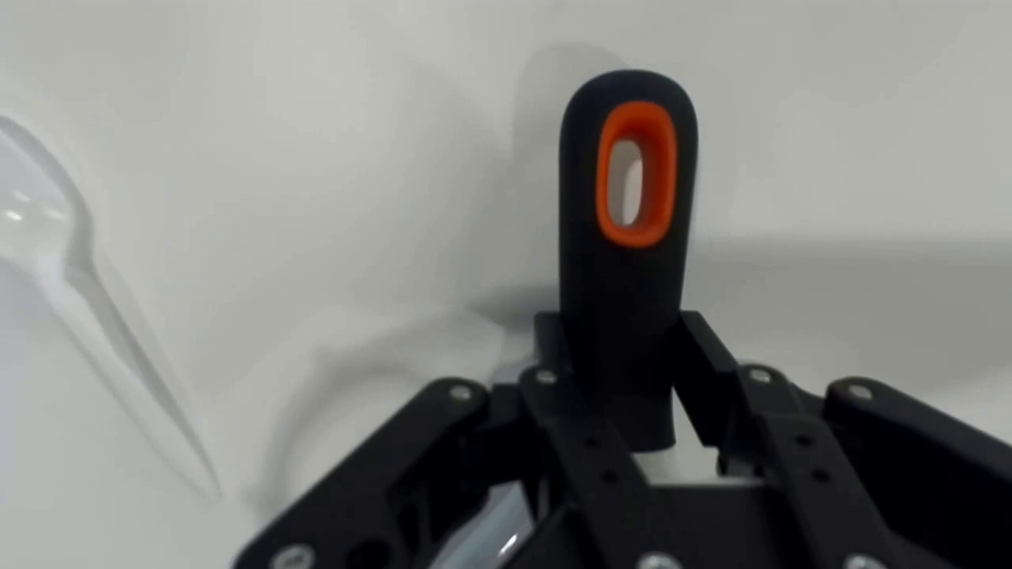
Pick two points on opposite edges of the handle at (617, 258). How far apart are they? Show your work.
True size ≈ 3.3 cm
Endpoints: (560, 254), (683, 264)
Apparent size = √((683 − 560)² + (264 − 254)²) = 123 px
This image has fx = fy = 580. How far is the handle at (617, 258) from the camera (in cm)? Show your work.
Depth = focal length × true size ÷ apparent size = 580 × 3.3 ÷ 123 = 15.6 cm
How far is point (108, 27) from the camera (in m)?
0.178
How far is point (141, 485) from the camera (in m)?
0.207
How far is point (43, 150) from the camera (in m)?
0.185
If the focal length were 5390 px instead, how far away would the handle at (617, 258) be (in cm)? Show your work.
Depth = focal length × true size ÷ apparent size = 5390 × 3.3 ÷ 123 = 144.6 cm
